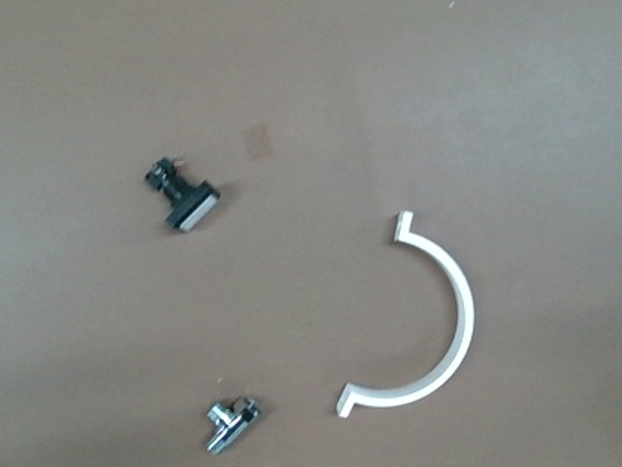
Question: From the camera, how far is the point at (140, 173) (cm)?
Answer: 53.2 cm

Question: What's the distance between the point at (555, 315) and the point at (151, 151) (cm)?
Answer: 40.7 cm

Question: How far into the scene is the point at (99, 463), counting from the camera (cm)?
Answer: 53.0 cm

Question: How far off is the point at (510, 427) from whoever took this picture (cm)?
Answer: 54.8 cm

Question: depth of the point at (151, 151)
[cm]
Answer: 53.2 cm

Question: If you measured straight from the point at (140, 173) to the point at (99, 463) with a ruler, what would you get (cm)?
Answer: 27.9 cm

